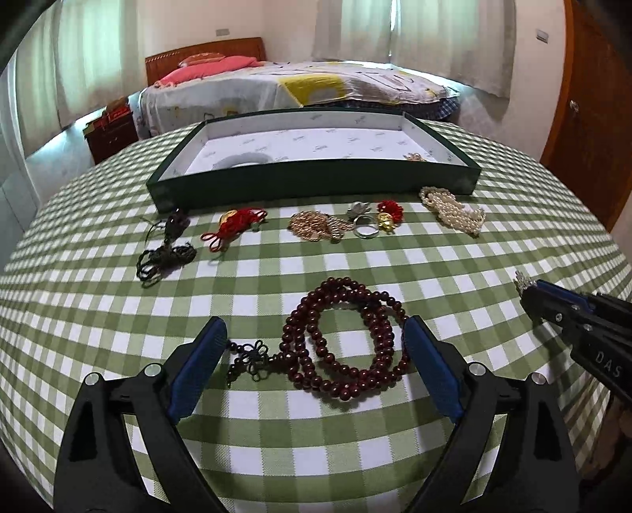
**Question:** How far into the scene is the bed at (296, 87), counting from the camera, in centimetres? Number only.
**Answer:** 50

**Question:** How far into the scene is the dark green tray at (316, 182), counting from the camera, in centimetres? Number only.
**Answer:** 20

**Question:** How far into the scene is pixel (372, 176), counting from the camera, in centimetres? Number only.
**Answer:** 20

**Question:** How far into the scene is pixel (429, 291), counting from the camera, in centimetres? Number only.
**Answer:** 14

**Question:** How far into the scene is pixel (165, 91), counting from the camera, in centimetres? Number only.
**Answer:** 102

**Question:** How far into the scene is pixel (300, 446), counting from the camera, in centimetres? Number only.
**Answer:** 8

